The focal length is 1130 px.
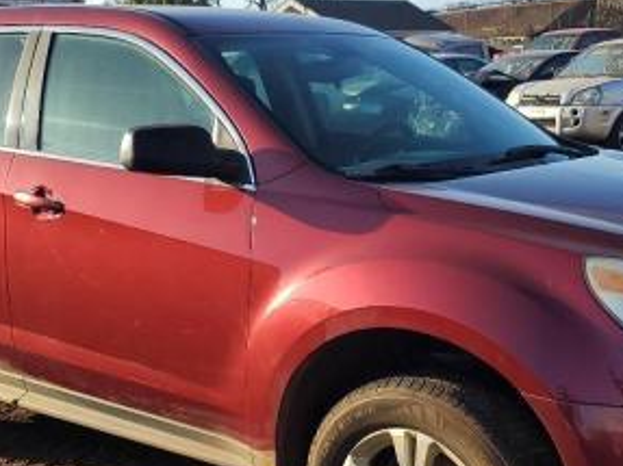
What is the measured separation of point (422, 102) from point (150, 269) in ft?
4.06

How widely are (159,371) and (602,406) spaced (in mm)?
1552

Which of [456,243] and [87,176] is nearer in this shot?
[456,243]

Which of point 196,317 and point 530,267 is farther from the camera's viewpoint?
point 196,317

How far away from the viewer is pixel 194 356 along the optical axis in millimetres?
3641

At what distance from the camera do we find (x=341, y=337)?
128 inches

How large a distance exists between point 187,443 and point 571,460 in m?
1.42

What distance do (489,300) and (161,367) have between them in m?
1.26

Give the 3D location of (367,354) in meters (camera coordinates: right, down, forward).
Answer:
(0.17, 0.36, 3.36)

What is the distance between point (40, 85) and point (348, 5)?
53327 mm

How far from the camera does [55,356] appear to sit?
13.4ft

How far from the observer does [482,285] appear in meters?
3.01

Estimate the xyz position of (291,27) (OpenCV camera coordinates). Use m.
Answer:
(-0.07, -0.79, 4.43)

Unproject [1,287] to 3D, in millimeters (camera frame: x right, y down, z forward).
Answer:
(-1154, 203, 4230)

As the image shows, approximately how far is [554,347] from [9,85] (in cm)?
249

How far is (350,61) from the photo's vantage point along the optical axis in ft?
14.1

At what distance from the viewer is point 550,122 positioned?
15.0m

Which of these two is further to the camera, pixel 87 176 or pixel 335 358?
pixel 87 176

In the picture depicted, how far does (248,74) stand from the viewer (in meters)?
3.89

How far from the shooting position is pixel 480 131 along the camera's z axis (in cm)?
424

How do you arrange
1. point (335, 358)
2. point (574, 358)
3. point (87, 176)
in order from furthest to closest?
point (87, 176) > point (335, 358) > point (574, 358)

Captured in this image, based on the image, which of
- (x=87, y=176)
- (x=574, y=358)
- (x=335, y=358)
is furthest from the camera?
(x=87, y=176)

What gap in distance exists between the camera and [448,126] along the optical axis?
418cm
